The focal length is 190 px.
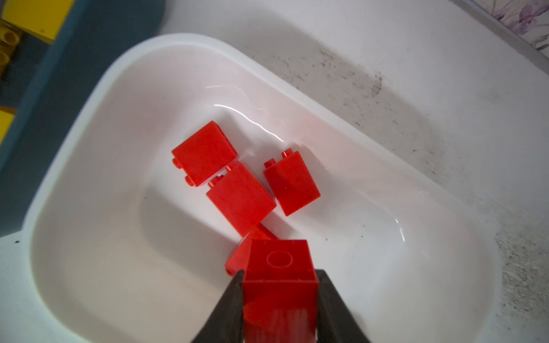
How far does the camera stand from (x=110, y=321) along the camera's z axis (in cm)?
11.3

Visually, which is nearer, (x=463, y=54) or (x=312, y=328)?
(x=312, y=328)

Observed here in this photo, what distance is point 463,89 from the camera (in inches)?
7.10

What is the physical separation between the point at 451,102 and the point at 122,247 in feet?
1.004

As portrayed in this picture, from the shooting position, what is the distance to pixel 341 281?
0.171m

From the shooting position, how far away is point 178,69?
0.120m

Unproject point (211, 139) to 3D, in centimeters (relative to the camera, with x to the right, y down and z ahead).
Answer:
(-4.7, -2.2, 14.4)

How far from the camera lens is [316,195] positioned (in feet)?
0.501

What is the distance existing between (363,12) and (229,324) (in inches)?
9.14

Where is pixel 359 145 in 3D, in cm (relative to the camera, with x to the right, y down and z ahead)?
(5.1, -1.4, 11.7)

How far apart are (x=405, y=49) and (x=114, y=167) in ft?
0.825

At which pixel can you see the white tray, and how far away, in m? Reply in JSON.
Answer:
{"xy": [126, 120], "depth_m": 0.115}

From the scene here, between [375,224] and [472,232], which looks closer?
[472,232]

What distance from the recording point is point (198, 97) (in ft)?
0.517

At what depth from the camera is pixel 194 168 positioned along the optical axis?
0.477ft

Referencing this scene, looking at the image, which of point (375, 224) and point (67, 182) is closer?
point (67, 182)

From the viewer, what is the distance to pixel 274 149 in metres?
0.167

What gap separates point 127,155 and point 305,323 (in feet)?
0.460
